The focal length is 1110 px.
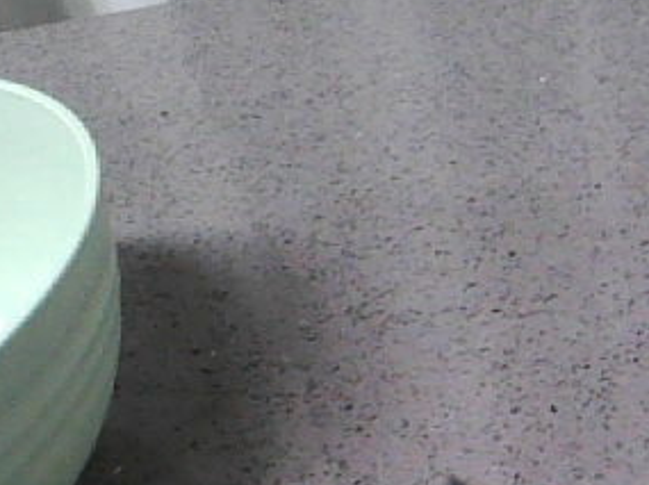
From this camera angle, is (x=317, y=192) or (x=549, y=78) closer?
(x=317, y=192)

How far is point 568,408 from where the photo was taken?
0.318 meters

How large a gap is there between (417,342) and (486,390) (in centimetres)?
3.4

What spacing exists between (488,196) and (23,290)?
0.164 m

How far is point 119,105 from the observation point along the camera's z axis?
1.776ft

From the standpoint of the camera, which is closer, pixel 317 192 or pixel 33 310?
pixel 33 310

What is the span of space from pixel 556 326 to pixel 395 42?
229mm

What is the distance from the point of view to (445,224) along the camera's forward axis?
0.408 meters

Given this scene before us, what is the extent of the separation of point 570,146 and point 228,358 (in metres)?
0.158

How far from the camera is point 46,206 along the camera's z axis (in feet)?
1.144

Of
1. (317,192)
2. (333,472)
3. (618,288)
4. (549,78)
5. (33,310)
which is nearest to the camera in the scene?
(33,310)

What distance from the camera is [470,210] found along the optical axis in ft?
1.348

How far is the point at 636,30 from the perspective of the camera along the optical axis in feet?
1.626

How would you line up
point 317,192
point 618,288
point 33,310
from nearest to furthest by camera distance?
point 33,310 < point 618,288 < point 317,192

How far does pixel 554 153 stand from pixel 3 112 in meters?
0.199

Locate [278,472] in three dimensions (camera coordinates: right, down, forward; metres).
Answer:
(-0.013, 0.066, 0.327)

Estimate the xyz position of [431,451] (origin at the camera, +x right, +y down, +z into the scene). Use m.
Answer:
(0.030, 0.060, 0.318)

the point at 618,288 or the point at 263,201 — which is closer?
the point at 618,288

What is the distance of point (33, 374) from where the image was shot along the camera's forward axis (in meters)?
0.256

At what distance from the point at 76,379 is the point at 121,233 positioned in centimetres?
18.2

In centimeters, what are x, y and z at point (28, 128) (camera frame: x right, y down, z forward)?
(-8.4, -3.3, 34.1)

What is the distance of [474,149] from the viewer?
0.445 meters

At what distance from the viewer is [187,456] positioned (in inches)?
13.43
